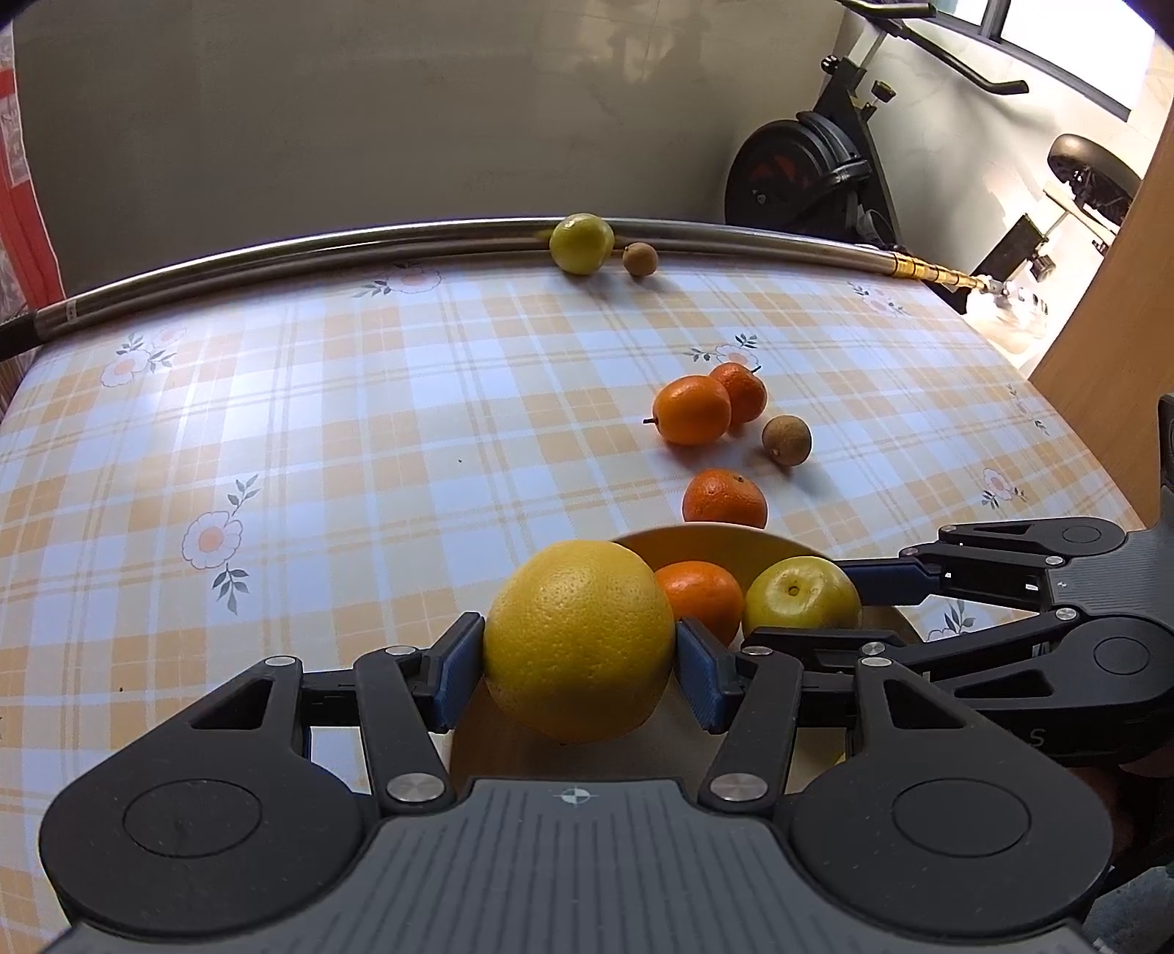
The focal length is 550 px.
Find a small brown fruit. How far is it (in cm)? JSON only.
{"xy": [784, 435], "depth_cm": 27.3}
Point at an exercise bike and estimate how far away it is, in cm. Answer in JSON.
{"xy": [808, 173], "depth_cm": 104.6}
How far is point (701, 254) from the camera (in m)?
0.446
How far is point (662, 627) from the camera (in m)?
0.136
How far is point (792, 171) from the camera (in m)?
1.088
